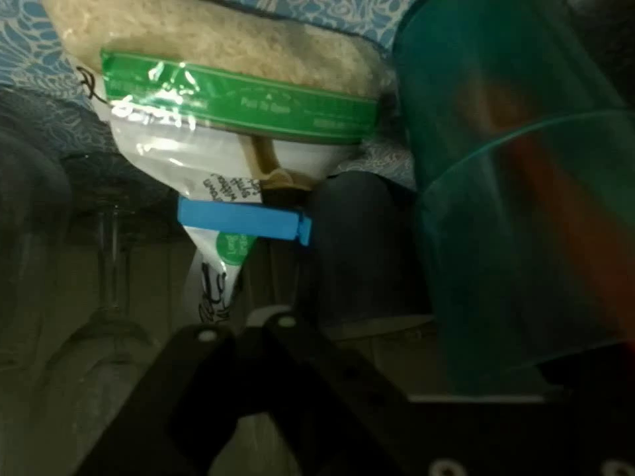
The clipped rice bag at column 227, row 100 has a depth from the camera of 17.5 cm.
The surface at column 267, row 267 appears at a camera distance of 40.3 cm.
The dark cup at column 362, row 250 lies at roughly 29.6 cm from the camera.
In camera coordinates, the surface at column 510, row 173 has a depth of 13.6 cm.
As far as I can tell, the surface at column 369, row 40 is 20.0 cm from the camera.
Seen from the camera, the surface at column 334, row 232 lies at a depth of 30.3 cm.
The z-distance from the camera to the surface at column 143, row 174 is 28.7 cm.
The distance between the lens and the surface at column 538, row 170 is 13.1 cm.
